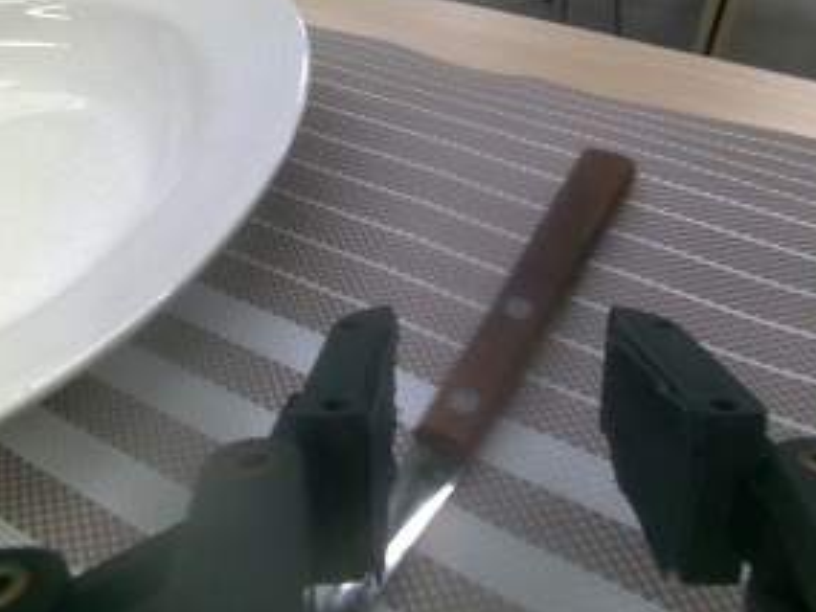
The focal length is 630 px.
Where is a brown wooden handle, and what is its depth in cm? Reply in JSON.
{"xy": [484, 377], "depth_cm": 13.0}
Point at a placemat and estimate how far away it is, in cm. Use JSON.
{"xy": [438, 145], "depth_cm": 19.2}
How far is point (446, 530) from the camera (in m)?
0.120
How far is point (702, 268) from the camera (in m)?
0.156
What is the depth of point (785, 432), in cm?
12.8
